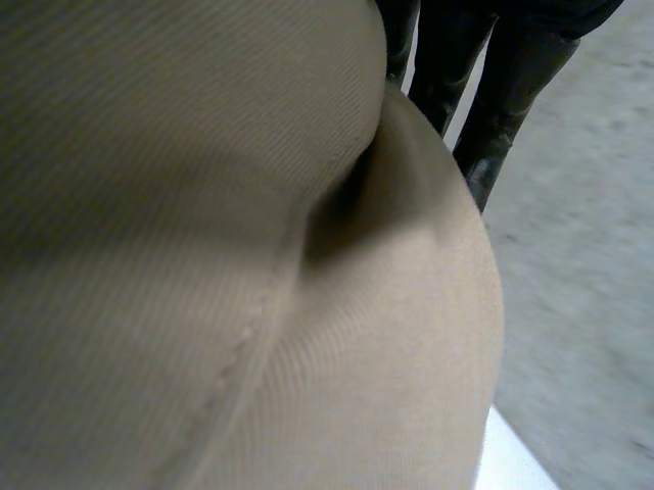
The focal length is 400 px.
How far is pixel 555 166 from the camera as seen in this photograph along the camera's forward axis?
53.2 centimetres

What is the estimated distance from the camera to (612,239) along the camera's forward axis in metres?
0.496

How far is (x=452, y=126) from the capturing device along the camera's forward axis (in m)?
0.602

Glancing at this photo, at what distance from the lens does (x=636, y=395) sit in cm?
47.4

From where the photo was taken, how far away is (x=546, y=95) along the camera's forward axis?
544 millimetres

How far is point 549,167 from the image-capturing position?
1.758 feet

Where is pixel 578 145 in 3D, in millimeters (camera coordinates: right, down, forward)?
(334, -126, 521)

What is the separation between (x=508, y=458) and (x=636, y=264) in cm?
27.9

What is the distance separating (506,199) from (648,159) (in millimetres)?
165

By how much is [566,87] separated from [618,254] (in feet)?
0.755

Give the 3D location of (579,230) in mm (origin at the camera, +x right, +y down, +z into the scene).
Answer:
(330, -15, 513)

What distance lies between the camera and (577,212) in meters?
0.516

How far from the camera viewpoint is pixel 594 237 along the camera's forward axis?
1.659 feet

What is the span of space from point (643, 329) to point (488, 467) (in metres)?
0.269
